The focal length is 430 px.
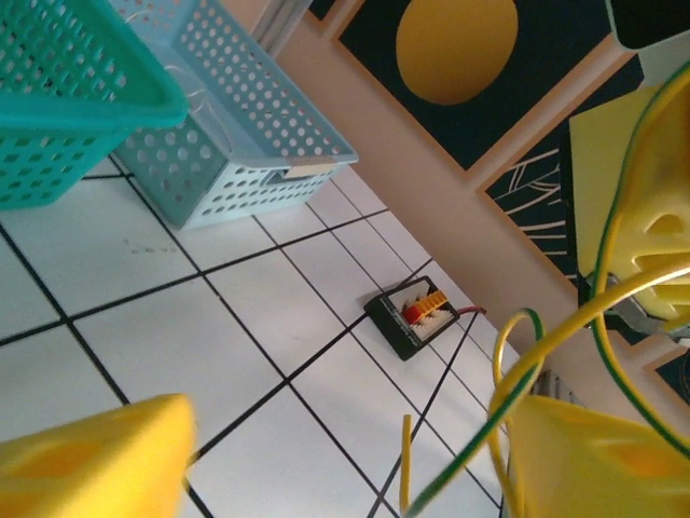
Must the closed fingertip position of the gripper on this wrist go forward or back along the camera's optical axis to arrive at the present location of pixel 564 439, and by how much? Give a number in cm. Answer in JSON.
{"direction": "back", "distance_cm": 2.2}

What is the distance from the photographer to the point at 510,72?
0.605 metres

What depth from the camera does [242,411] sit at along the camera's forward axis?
0.857 ft

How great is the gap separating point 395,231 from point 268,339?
0.339 metres

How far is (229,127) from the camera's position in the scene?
18.93 inches

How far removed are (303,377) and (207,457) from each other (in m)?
0.097

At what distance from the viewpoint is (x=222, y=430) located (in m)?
0.245

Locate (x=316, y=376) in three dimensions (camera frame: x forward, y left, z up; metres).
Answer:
(0.322, 0.020, -0.087)

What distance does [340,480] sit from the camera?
0.274 m

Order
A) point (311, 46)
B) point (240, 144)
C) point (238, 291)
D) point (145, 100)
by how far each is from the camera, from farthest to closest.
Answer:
point (311, 46) → point (240, 144) → point (238, 291) → point (145, 100)

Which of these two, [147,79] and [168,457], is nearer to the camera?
[168,457]

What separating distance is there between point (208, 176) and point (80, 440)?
0.244m

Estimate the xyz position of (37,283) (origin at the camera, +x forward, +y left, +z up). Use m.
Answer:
(0.230, 0.166, -0.012)

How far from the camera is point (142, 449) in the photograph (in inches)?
2.74

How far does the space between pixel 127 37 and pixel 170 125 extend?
73mm

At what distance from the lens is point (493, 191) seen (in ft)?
2.128

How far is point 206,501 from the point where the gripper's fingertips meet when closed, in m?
0.164

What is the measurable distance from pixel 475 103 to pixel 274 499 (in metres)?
0.591

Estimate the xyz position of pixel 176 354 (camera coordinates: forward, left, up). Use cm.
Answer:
(25.7, 10.1, -5.6)

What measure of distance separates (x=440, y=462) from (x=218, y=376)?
0.202m

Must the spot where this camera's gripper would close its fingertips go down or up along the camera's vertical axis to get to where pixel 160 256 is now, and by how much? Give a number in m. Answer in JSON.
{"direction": "up", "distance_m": 0.038}

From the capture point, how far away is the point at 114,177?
1.046 ft

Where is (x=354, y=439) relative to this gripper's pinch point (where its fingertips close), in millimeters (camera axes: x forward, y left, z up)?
(211, -7, -94)

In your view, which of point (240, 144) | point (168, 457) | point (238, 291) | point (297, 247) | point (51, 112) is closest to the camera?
point (168, 457)

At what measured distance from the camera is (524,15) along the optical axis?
0.582m

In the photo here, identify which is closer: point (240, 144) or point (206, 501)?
point (206, 501)

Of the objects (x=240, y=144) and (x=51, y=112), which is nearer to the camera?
(x=51, y=112)
